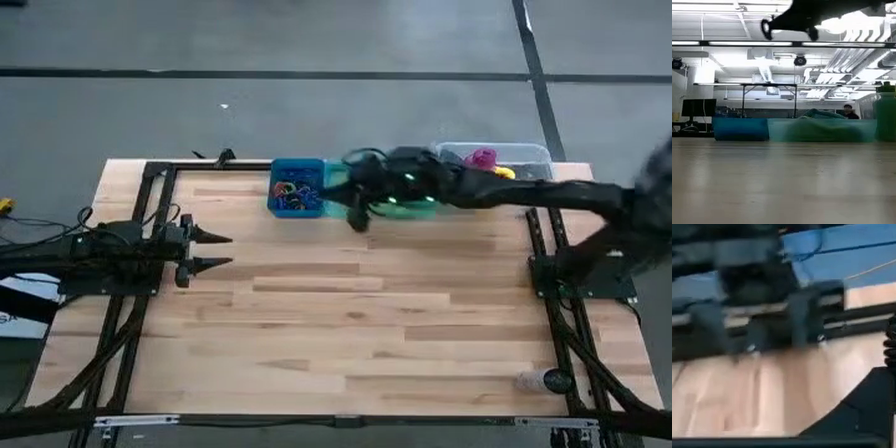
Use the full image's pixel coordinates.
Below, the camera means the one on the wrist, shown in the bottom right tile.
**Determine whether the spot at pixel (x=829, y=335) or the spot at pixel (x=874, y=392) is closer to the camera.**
spot at pixel (x=874, y=392)

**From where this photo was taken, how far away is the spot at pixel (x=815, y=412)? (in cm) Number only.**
45.6

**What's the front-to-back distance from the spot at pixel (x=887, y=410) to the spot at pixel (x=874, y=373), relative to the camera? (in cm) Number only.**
2.8

